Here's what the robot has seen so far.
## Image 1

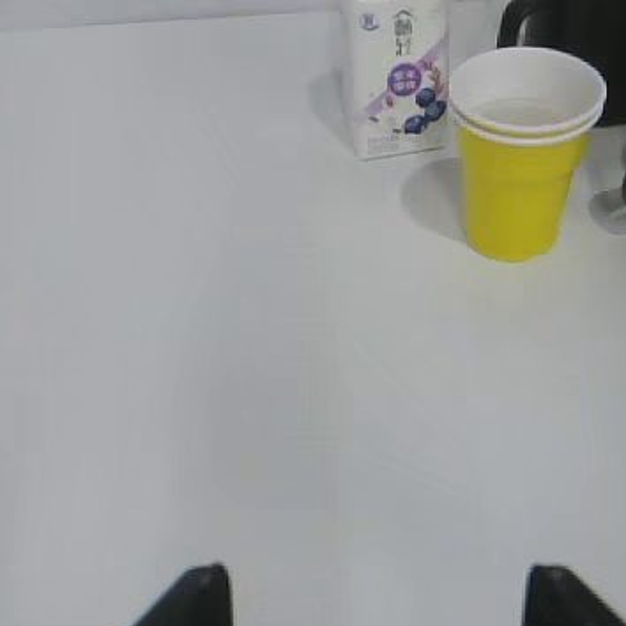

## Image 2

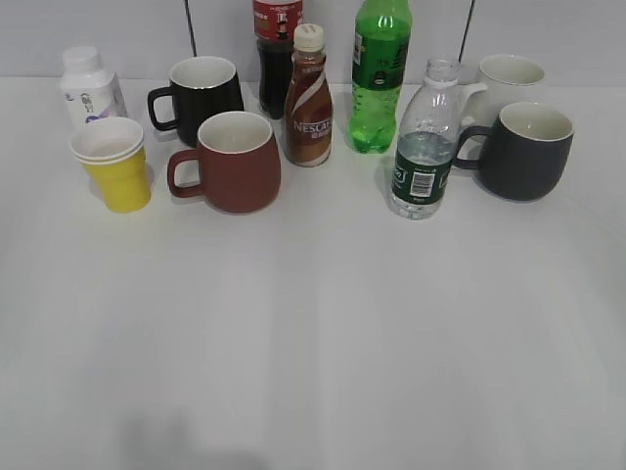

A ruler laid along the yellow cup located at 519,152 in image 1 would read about 10.3 cm.
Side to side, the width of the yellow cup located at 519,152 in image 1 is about 5.7 cm.
